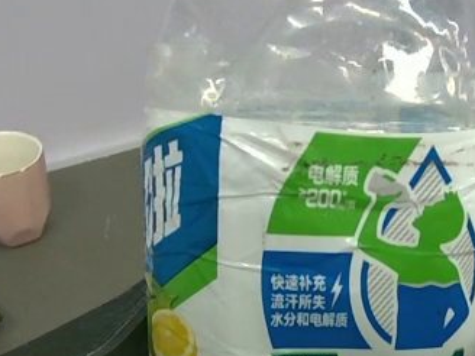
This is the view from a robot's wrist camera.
Measured from the fingertips, the bottle seen at x=332, y=97 is 0.076 m away.
